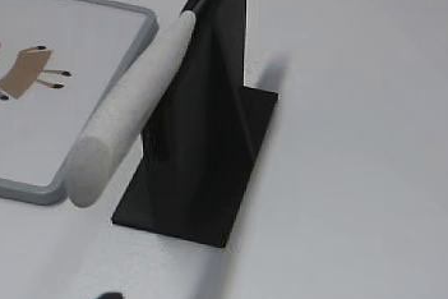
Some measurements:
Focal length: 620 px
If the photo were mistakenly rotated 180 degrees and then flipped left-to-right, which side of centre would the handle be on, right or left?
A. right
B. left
B. left
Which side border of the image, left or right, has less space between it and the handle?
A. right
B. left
B. left
